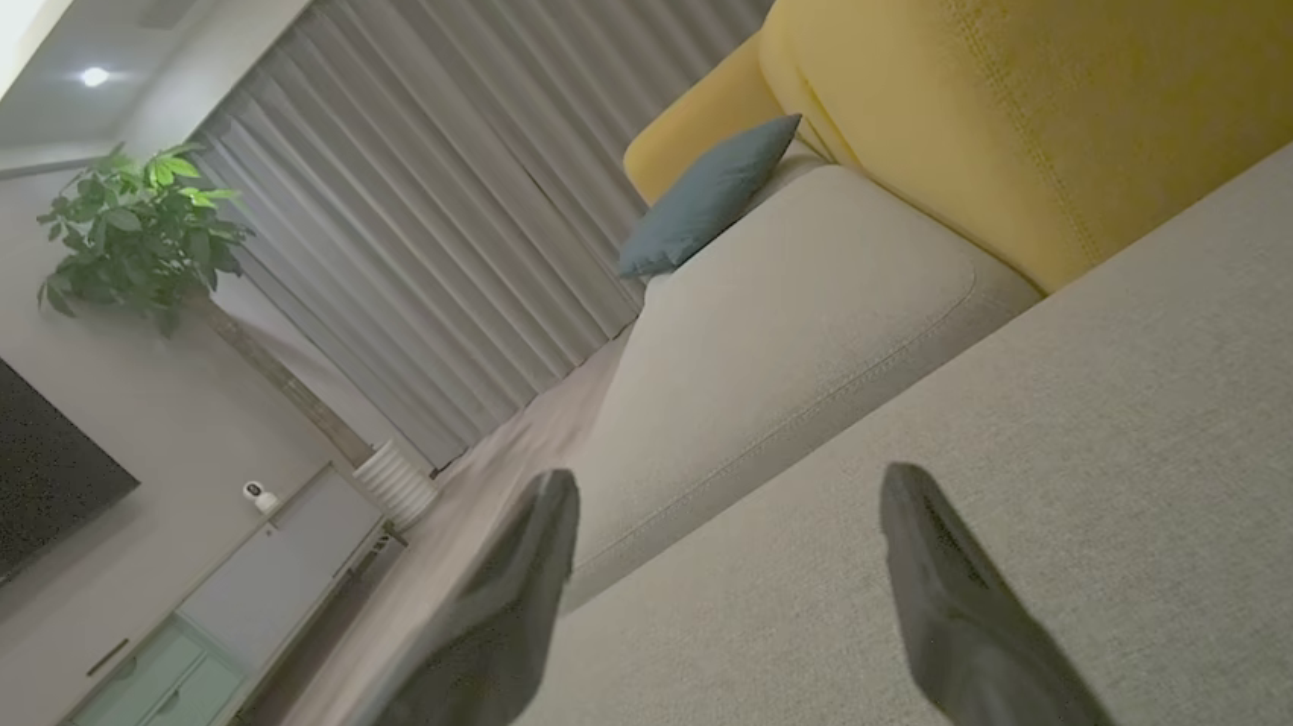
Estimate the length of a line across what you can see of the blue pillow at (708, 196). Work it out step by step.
Real span ~ 53.8 cm
Opposite edges: (629, 276), (790, 115)
Apparent span = sqrt((790 - 629)**2 + (276 - 115)**2) = 228 px
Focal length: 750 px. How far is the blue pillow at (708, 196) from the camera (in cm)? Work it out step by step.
Depth = focal length * real span / apparent span = 750 * 53.8 / 228 = 177.0 cm
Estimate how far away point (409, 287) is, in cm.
392.4
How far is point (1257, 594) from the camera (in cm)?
21.3
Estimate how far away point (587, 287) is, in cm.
391.1
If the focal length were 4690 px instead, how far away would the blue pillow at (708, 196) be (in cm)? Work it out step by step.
Depth = focal length * real span / apparent span = 4690 * 53.8 / 228 = 1106.7 cm
